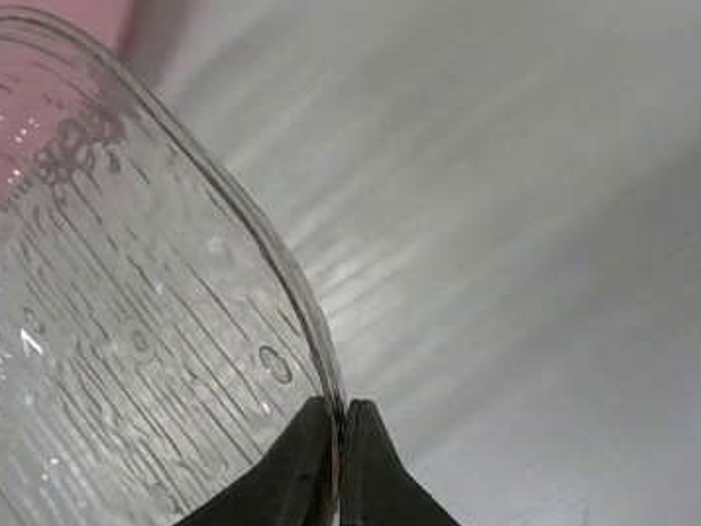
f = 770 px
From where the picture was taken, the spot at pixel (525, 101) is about 0.250 m away.
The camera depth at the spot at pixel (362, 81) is 0.260 m.
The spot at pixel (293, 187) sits 0.267 m from the camera.
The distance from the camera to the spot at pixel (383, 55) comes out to 0.258 m.
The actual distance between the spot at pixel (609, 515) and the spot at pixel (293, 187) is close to 0.156 m.
